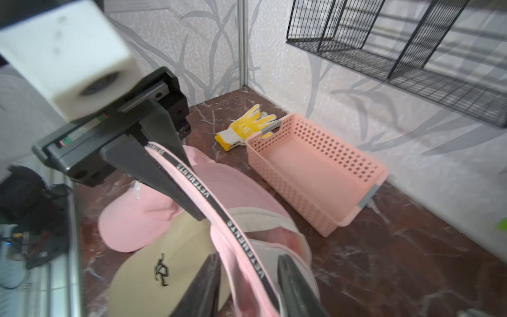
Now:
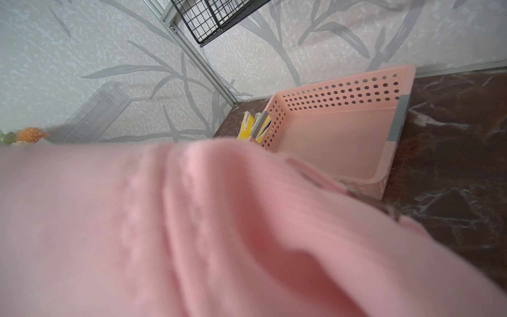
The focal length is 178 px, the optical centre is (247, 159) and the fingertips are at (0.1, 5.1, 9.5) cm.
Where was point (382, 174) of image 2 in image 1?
[346, 224]
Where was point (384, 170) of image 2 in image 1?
[348, 222]
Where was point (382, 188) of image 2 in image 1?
[333, 229]
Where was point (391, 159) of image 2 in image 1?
[353, 218]
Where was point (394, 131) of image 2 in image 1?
[362, 203]
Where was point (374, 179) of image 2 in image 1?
[340, 223]
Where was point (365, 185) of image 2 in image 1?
[331, 223]
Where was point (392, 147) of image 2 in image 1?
[357, 211]
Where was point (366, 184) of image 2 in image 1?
[332, 223]
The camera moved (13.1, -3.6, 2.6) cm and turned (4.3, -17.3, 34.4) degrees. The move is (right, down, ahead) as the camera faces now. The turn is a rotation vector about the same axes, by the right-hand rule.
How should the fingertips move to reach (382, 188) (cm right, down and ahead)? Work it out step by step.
Match in image 1: (333, 229)
Lens distortion: small, but non-square pixels can throw off triangulation
Estimated depth ≈ 26.1 cm
Right of the camera ≈ 19.8 cm
Down from the camera ≈ 3.9 cm
From the fingertips = (right, down, depth) − fingertips = (19.8, 3.9, 26.1) − (0.1, 5.1, 9.5) = (19.7, -1.2, 16.6) cm
Would closing now pinch that exact spot? no
